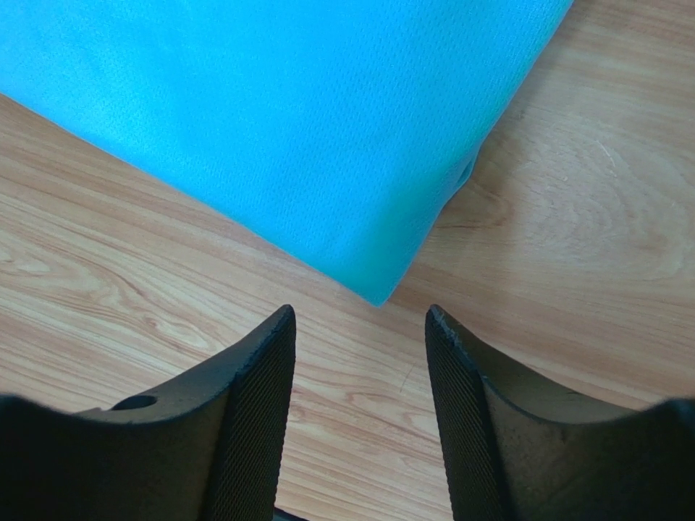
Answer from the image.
Which of pixel (418, 214) and pixel (141, 239) is the camera farther from?
Pixel (141, 239).

Which of pixel (680, 315) and pixel (267, 438) is the camera farther from?
Pixel (680, 315).

How far back from the lens is pixel (510, 271)?
~162 mm.

